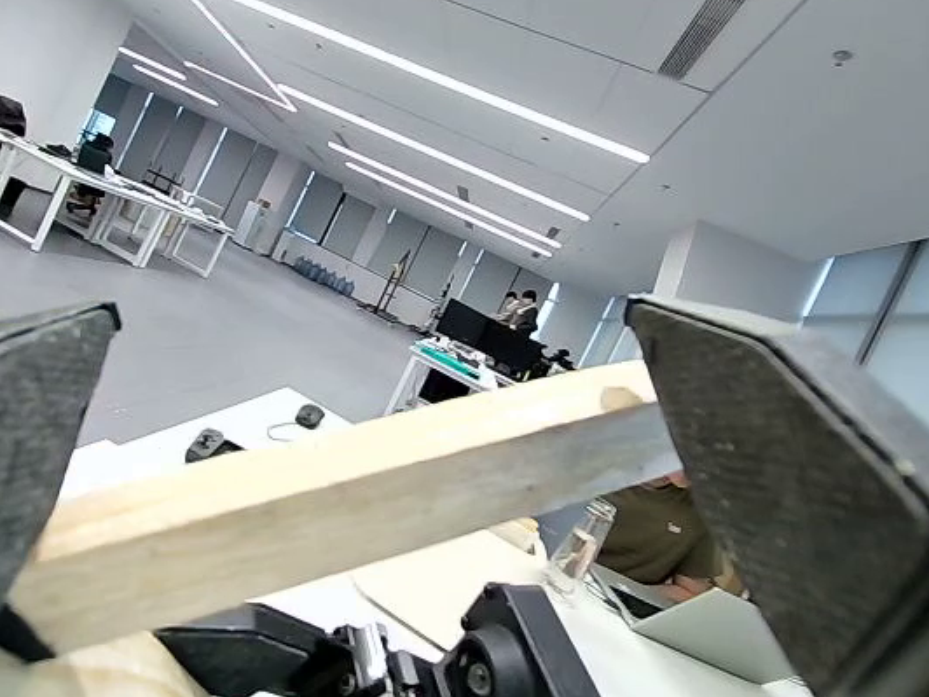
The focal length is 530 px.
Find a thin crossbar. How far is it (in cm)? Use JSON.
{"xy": [362, 491], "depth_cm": 9.7}
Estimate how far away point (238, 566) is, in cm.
9.8
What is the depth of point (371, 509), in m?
0.100
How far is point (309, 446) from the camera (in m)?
0.103
